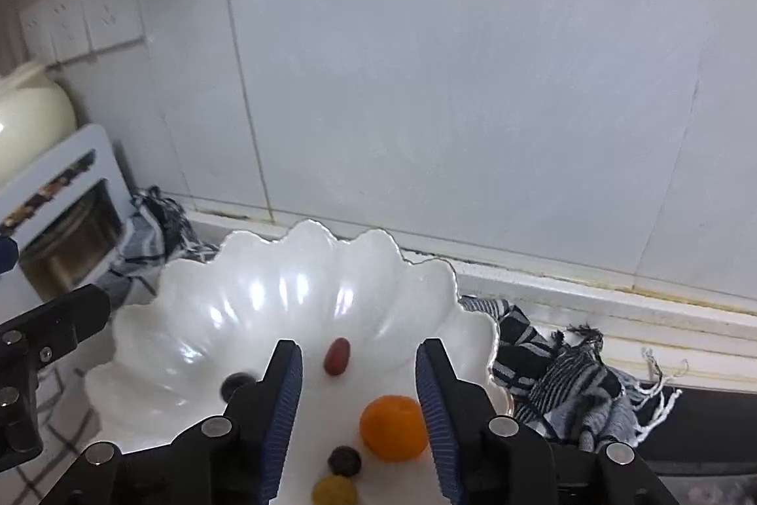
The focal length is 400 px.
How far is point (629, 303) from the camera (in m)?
0.28
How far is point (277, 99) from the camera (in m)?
0.30
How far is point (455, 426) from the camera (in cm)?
8.0
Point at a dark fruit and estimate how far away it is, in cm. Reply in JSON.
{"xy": [343, 460], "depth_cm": 23.0}
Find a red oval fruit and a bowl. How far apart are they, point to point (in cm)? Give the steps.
Red oval fruit: pixel (336, 359), depth ≈ 29.5 cm
Bowl: pixel (216, 318), depth ≈ 31.8 cm
Difference in the image plane ≈ 10.5 cm
Depth difference = 31.8 - 29.5 = 2.3 cm
Straight-line distance = √(difference in the image plane² + depth difference²) = √(10.5² + 2.3²) = 10.7 cm
